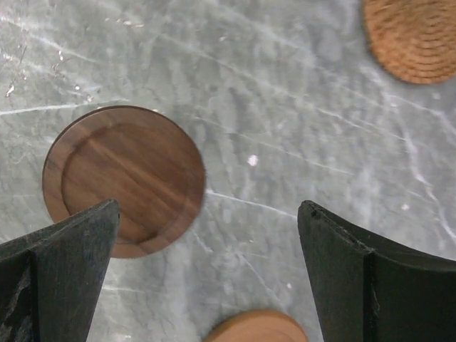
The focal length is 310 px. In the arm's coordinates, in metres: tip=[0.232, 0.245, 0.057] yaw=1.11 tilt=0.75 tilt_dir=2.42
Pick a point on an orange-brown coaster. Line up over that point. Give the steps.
Orange-brown coaster: pixel (256, 328)
Spot straight below the gripper: (194, 190)
Offset right in the image ≈ 0.044 m
Offset up in the image ≈ -0.103 m
Image right, in the arm's axes = (cos(yaw), sin(yaw)) = (cos(1.11), sin(1.11)) = (0.445, 0.896)
Image up, in the arm's axes = (-sin(yaw), cos(yaw)) = (-0.896, 0.445)
Move = offset right × image right + offset up × image up = 0.044 × (0.445, 0.896) + (-0.103) × (-0.896, 0.445) = (0.112, -0.006) m
Target = tip + move = (0.232, 0.245) + (0.112, -0.006) = (0.344, 0.239) m
Length of the move = √(0.112² + (-0.006)²) = 0.112 m
Lined up before the move (within 0.02 m)? 0.112 ≥ 0.02, so no
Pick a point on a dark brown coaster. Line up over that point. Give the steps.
Dark brown coaster: pixel (125, 175)
Spot straight below the gripper: (194, 190)
Offset right in the image ≈ -0.040 m
Offset up in the image ≈ 0.011 m
Image right, in the arm's axes = (cos(yaw), sin(yaw)) = (cos(1.11), sin(1.11)) = (0.445, 0.896)
Image up, in the arm's axes = (-sin(yaw), cos(yaw)) = (-0.896, 0.445)
Move = offset right × image right + offset up × image up = -0.040 × (0.445, 0.896) + 0.011 × (-0.896, 0.445) = (-0.028, -0.031) m
Target = tip + move = (0.232, 0.245) + (-0.028, -0.031) = (0.204, 0.214) m
Length of the move = √((-0.028)² + (-0.031)²) = 0.042 m
Lined up before the move (within 0.02 m)? 0.042 ≥ 0.02, so no
